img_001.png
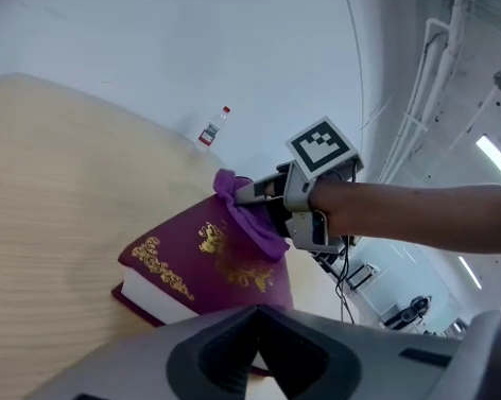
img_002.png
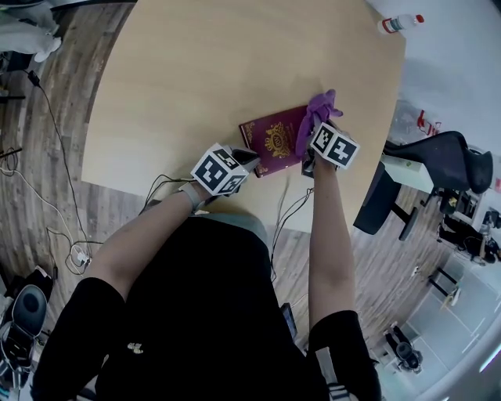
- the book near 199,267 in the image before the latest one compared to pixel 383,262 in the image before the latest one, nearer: The book near 199,267 in the image before the latest one
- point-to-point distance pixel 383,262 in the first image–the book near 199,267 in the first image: 5590 mm
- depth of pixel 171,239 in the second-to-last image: 120 mm
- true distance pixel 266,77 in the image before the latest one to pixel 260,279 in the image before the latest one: 1031 mm
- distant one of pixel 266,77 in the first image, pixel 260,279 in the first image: Pixel 266,77 in the first image
